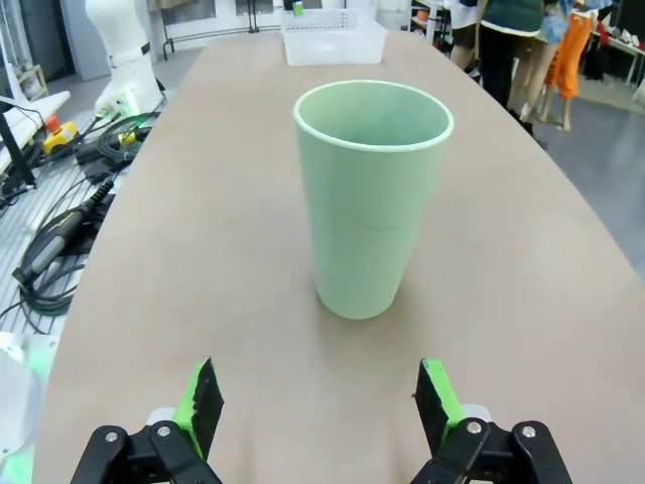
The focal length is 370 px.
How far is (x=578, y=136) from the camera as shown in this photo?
233.8cm

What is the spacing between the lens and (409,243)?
228 millimetres

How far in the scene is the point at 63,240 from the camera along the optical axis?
1.609ft

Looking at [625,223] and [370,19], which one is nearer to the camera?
[370,19]

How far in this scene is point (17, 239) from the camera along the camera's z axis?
1.801ft

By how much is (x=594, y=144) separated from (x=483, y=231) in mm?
2907

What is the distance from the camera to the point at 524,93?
1910 mm

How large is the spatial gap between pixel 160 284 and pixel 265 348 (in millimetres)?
118

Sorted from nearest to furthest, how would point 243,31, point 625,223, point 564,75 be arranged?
point 625,223 < point 564,75 < point 243,31

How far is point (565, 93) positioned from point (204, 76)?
2.719 meters

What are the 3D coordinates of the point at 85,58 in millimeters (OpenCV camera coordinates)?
(-2667, -2192, 2994)

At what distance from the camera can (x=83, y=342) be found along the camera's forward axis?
0.859 feet

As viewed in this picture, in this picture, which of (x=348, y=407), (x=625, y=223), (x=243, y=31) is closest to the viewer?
(x=348, y=407)

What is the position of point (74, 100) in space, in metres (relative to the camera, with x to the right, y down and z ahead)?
(-2.524, -1.568, 2.807)

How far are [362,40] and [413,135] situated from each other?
0.538 meters

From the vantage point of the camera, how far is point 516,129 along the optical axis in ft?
1.671

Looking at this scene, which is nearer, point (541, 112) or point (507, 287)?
point (507, 287)

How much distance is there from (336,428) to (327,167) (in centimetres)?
16.6

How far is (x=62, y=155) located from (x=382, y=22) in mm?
3809

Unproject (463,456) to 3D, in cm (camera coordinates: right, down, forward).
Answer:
(3.4, 4.9, 7.7)

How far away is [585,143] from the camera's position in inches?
89.47

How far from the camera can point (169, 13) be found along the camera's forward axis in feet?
10.250

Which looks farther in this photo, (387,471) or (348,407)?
(348,407)
